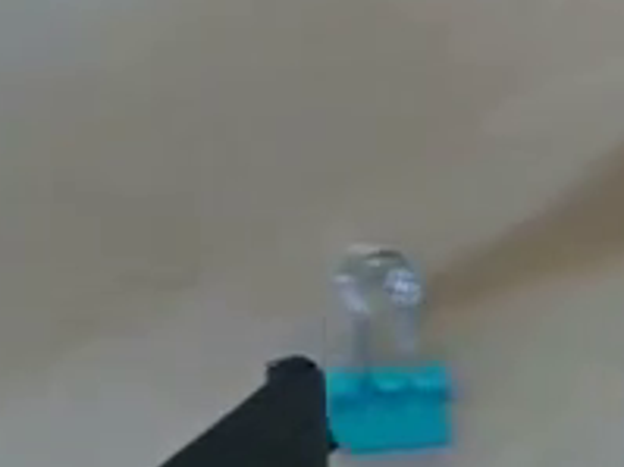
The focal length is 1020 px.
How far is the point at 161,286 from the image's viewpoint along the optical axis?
0.438 feet

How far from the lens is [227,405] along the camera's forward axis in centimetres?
13.9

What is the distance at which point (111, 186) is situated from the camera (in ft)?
0.42

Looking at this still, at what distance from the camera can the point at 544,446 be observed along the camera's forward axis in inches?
5.60

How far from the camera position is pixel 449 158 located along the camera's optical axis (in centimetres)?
13.0

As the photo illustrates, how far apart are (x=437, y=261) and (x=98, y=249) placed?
0.04 meters

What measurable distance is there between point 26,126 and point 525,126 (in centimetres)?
6.2

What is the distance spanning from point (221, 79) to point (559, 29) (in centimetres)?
4.3

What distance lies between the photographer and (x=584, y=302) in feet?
0.45

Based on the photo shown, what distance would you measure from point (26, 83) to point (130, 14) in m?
0.01

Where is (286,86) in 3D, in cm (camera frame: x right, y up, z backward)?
(-0.3, 1.8, -12.7)

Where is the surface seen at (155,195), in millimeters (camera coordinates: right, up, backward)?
(-19, 5, -130)

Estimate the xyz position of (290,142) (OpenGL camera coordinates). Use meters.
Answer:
(-0.002, 0.011, -0.129)

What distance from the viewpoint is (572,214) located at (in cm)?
13.3

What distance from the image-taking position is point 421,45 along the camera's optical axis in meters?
0.13

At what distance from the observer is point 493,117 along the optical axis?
12.9 centimetres

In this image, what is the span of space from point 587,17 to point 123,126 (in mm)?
59
